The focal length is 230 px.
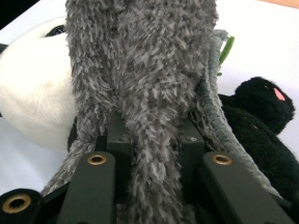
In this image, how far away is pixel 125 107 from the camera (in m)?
0.09

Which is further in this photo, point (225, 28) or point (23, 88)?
point (225, 28)

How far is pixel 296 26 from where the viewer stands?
0.983ft

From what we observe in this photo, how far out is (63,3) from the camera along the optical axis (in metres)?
0.44

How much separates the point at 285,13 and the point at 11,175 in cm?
40.9

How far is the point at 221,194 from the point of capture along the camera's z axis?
0.06 m

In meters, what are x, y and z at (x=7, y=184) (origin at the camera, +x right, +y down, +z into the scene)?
(-0.169, 0.087, 0.252)

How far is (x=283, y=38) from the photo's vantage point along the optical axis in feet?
0.96

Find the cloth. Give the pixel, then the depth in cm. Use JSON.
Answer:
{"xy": [141, 80], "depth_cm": 8.6}

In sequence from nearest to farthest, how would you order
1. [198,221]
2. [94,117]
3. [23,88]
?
[198,221], [94,117], [23,88]

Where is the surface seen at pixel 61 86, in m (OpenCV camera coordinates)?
(-0.059, -0.017, 0.146)

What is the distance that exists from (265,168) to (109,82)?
76 mm

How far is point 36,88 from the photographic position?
0.15m

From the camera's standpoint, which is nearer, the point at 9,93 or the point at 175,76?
the point at 175,76

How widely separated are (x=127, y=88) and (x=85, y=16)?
36mm

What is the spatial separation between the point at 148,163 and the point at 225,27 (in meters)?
0.30

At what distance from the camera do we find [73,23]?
3.75 inches

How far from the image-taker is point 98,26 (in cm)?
9.4
